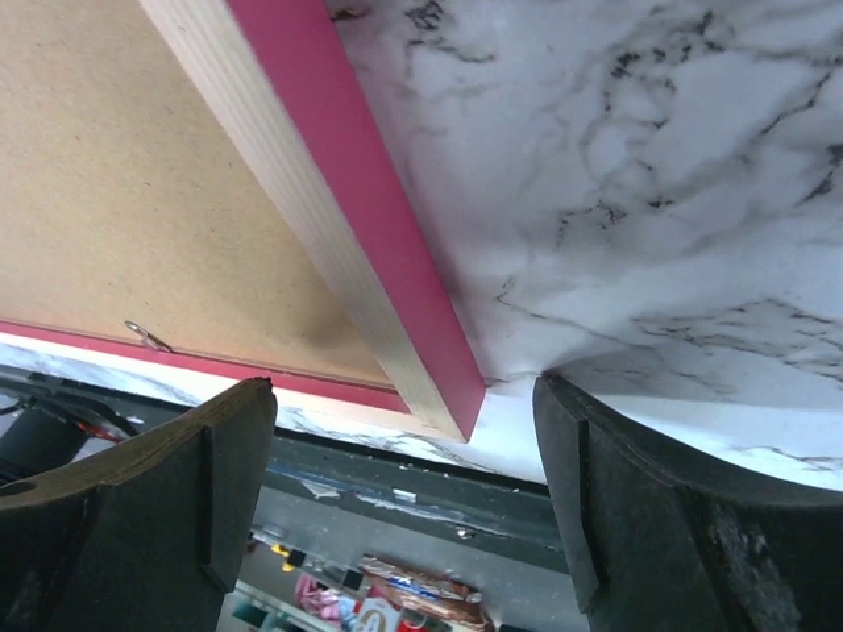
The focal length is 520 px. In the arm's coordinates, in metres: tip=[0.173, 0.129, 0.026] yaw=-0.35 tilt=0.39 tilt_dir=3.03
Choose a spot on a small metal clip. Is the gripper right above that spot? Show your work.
Small metal clip: pixel (150, 341)
Going straight down, the gripper lands at: (403, 387)
Gap right in the picture ≈ -0.115 m
Gap up in the picture ≈ -0.043 m, ignoring height (the point only appears above the landing spot because of the viewpoint)
Picture right, in the arm's axes = (cos(yaw), sin(yaw)) = (cos(-0.35), sin(-0.35)) = (0.939, -0.343)
Picture up, in the arm's axes = (-sin(yaw), cos(yaw)) = (0.343, 0.939)
Move = gap right × picture right + gap up × picture up = -0.115 × (0.939, -0.343) + (-0.043) × (0.343, 0.939) = (-0.123, -0.001) m
New position = tip + move = (0.173, 0.129) + (-0.123, -0.001) = (0.050, 0.128) m
Distance to move = √((-0.123)² + (-0.001)²) = 0.123 m
Lined up (within 0.02 m)? 0.123 ≥ 0.02, so no
